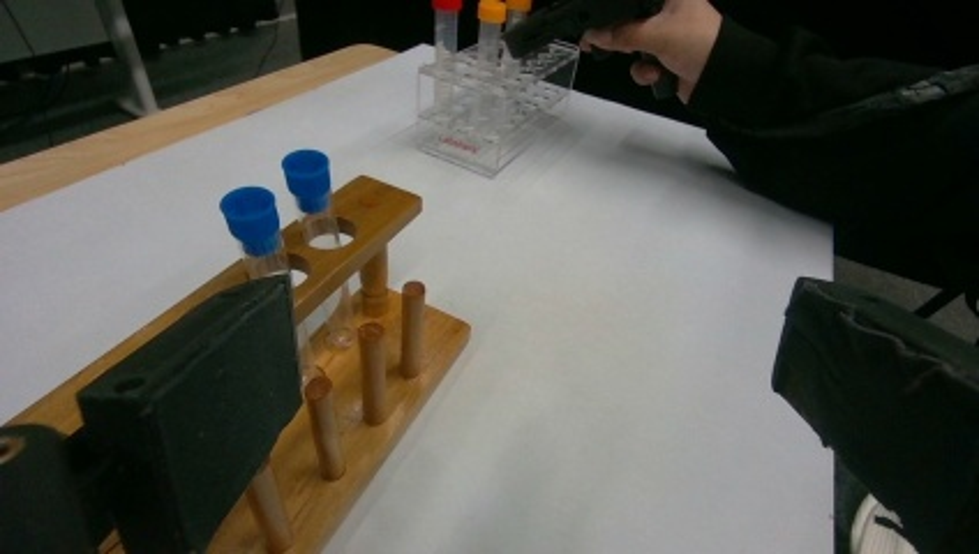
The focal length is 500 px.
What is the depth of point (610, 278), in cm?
34.1
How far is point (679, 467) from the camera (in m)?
0.241
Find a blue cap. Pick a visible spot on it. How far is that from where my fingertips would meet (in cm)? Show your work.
Where the fingertips would meet: at (532, 310), depth ≈ 11.4 cm
Blue cap: at (250, 213), depth ≈ 15.7 cm
Ahead = object depth - fingertip depth = 15.7 - 11.4 = 4.3 cm
Right of the fingertips ≈ -8.5 cm
Down from the fingertips ≈ -2.8 cm
Straight-line distance = √(ahead² + right² + down²) = √(4.3² + (-8.5)² + (-2.8)²) = 9.9 cm
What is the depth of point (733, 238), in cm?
39.5
